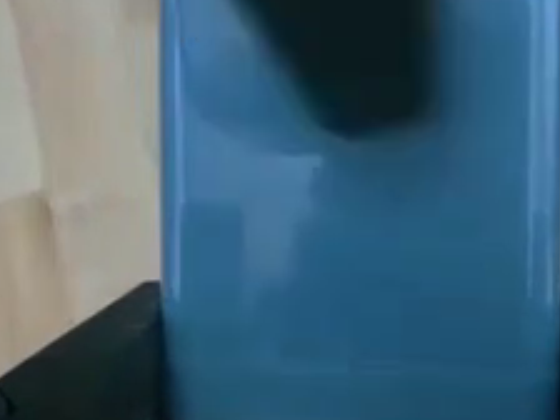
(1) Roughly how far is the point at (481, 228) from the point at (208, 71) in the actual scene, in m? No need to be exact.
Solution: 0.03 m
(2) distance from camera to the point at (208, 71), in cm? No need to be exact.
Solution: 9 cm
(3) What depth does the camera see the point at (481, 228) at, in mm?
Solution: 87 mm
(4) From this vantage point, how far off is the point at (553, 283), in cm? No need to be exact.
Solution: 9 cm
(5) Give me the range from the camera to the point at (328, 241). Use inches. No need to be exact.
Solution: 4 in
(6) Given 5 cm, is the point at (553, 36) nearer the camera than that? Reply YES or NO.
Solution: NO
